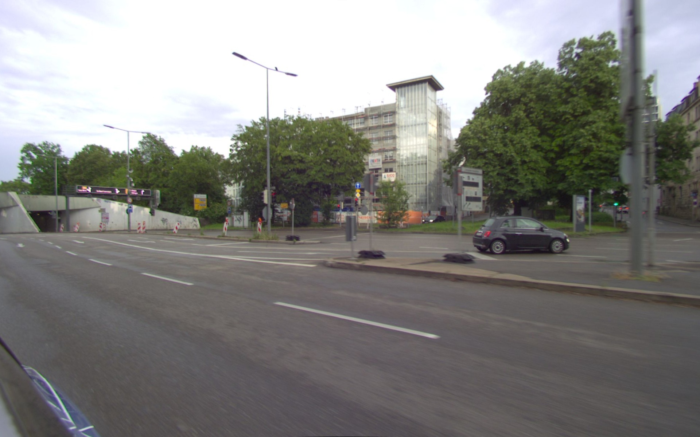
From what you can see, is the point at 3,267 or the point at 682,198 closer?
the point at 3,267

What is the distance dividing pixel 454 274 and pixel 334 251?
895 cm

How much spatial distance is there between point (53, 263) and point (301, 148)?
3392 centimetres

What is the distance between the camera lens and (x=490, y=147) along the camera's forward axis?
34.4 metres

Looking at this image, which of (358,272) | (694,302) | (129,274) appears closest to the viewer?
(694,302)

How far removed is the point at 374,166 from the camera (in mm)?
62682

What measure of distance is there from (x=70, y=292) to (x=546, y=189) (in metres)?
38.1

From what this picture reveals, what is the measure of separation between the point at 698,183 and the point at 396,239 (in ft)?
164

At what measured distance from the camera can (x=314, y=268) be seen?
1031 cm

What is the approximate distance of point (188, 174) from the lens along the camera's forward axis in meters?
58.1

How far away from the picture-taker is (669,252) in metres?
14.1

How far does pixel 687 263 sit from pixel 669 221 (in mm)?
57136

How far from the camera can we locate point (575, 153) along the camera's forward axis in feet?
103

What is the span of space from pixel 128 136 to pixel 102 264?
33861mm

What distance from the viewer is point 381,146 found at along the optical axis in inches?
2477

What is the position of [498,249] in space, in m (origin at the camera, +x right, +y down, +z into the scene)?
(5.92, 1.19, 13.94)

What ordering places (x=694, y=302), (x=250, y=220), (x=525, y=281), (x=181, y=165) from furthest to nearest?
1. (x=181, y=165)
2. (x=250, y=220)
3. (x=525, y=281)
4. (x=694, y=302)

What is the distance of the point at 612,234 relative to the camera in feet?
87.9

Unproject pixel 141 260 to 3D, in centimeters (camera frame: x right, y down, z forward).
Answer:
(-772, 161, 1382)

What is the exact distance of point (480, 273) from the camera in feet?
26.3

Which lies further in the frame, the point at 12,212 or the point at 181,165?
the point at 12,212

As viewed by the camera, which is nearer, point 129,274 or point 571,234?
point 129,274

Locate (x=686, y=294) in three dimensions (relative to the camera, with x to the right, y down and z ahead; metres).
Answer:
(5.39, 1.18, 5.74)
